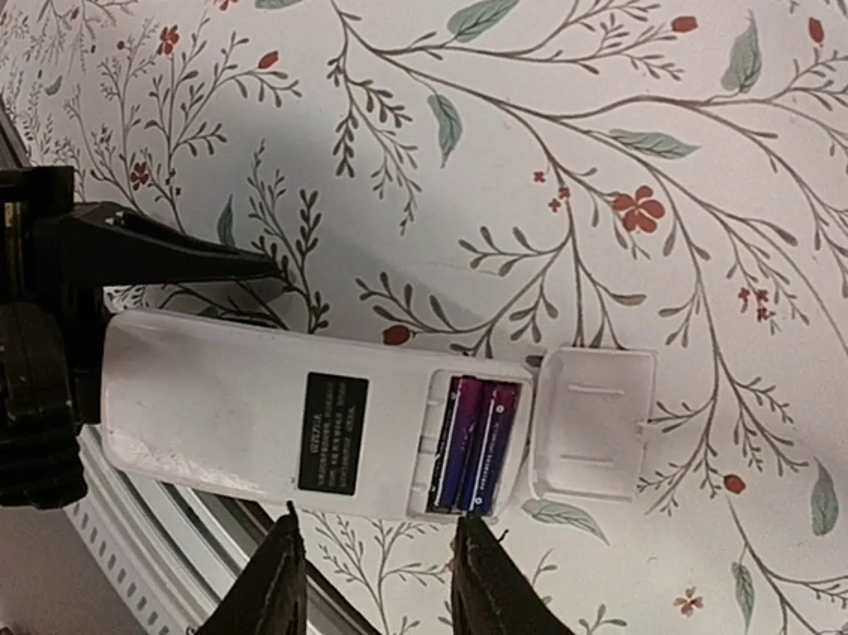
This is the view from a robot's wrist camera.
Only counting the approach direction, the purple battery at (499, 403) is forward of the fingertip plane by 5 centimetres.
